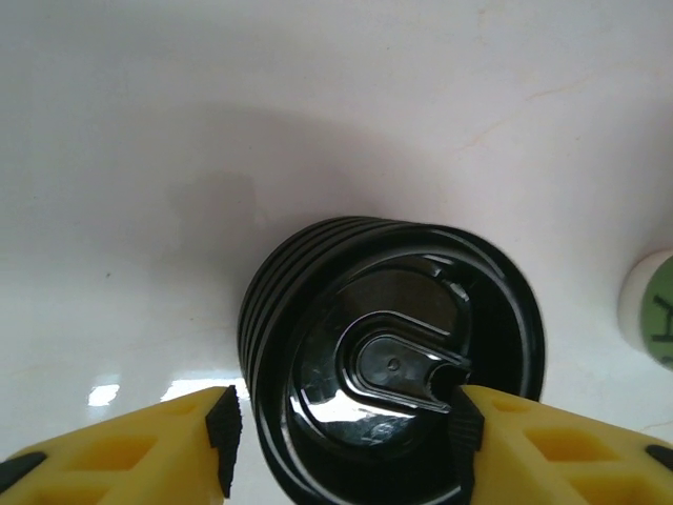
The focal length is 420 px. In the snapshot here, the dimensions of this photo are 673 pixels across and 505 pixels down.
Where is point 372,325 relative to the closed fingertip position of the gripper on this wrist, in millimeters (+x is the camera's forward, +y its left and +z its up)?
(32, -9, 13)

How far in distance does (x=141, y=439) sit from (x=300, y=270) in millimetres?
54

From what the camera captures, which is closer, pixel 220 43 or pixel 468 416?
pixel 468 416

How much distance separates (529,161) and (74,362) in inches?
8.29

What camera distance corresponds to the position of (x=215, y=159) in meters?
0.156

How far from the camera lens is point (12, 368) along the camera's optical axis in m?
0.145

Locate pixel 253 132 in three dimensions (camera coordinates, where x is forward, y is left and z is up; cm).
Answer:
(15.9, 3.2, 4.6)

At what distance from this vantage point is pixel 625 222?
21.6 cm

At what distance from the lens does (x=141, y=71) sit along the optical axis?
14.6 cm

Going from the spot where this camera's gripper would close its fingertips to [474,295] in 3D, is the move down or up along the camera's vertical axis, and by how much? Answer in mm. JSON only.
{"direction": "up", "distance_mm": 21}

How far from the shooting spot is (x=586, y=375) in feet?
0.726

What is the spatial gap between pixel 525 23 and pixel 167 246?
7.22 inches

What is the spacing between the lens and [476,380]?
0.138 m

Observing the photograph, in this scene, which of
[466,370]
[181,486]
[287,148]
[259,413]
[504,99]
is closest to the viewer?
[181,486]

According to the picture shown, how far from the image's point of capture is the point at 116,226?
0.490ft

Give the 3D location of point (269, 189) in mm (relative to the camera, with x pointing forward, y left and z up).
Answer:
(163, 27, 24)

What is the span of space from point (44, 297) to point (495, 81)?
0.665 ft

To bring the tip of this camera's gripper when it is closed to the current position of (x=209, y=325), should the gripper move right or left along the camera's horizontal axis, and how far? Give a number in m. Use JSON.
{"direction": "left", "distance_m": 0.052}

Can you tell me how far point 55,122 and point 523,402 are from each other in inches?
6.44

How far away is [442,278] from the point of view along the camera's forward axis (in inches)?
5.10

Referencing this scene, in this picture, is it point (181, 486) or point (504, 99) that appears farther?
point (504, 99)

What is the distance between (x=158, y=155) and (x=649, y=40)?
241mm

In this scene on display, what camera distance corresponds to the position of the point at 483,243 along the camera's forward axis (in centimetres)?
12.0

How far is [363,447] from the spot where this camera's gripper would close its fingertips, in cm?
4.3

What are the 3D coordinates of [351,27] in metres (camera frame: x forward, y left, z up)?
(0.165, -0.006, 0.090)

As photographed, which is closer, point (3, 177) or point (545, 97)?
point (3, 177)

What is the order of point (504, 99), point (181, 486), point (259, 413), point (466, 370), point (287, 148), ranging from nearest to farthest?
point (181, 486) < point (259, 413) < point (466, 370) < point (287, 148) < point (504, 99)
